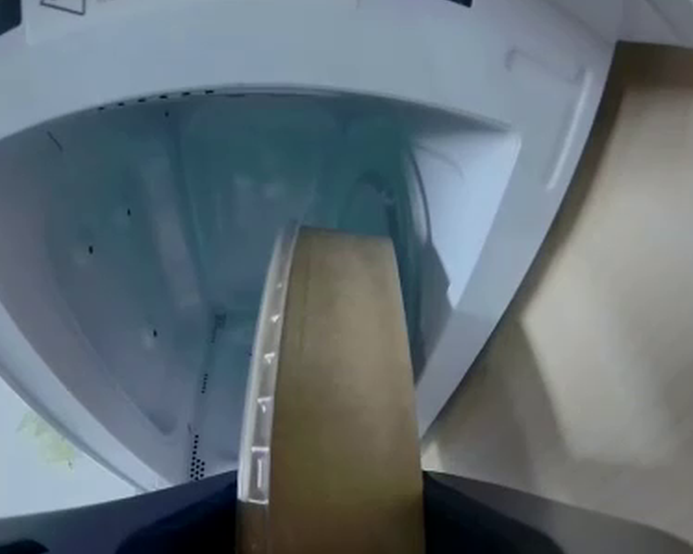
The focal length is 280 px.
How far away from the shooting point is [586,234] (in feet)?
0.318

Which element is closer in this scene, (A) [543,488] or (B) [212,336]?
(A) [543,488]

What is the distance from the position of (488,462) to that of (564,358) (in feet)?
0.295

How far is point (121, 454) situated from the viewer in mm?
127

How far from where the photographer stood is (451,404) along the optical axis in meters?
0.188

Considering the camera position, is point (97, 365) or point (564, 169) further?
point (97, 365)

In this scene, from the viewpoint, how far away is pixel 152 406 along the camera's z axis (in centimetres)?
18.8

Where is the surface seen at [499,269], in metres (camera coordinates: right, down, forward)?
(0.061, -0.005, 0.105)

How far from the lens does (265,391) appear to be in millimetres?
80

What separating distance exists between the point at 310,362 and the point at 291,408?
0.67 inches

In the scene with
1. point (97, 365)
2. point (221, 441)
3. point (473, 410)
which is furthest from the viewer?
point (221, 441)

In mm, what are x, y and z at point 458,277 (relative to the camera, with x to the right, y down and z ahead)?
(47, -1, 114)

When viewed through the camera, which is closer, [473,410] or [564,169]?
[564,169]

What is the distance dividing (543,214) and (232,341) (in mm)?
379

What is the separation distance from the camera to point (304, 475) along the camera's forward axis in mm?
65

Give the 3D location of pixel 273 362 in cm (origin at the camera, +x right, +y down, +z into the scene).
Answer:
(-2.4, 2.8, 8.7)

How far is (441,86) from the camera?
68 millimetres

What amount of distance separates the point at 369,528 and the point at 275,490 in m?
0.030

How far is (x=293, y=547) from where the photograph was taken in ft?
0.167

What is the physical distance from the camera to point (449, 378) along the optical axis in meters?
0.145

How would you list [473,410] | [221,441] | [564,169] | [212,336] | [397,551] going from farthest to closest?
[212,336] → [221,441] → [473,410] → [564,169] → [397,551]

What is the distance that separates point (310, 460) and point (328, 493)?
0.011 m

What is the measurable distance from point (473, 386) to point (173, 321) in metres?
0.305
